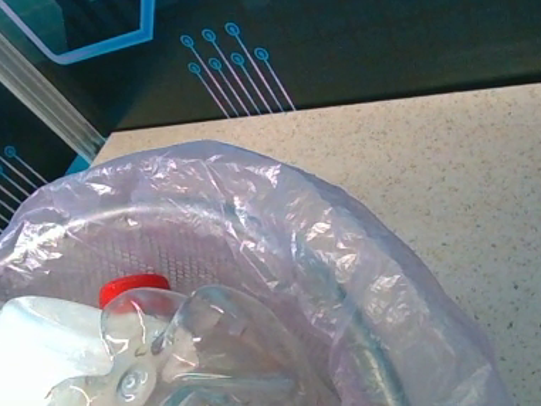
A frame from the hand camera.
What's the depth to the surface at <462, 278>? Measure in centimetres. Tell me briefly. Roughly 44.0 cm from the viewpoint.
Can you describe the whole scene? A round mesh bin with a translucent purplish liner fills the lower part of the view, with clear plastic, something white and a red cap inside. It stands on a beige speckled surface. Behind it are dark panels decorated with blue shapes and thin pale lines ending in small blue circles.
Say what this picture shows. It shows a mesh bin lined with a pale purple bag, holding a clear plastic bottle and other discarded items, on a speckled surface.
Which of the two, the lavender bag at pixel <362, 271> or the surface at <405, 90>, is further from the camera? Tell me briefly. That's the surface at <405, 90>.
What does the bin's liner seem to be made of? It seems to be made of thin, shiny plastic film.
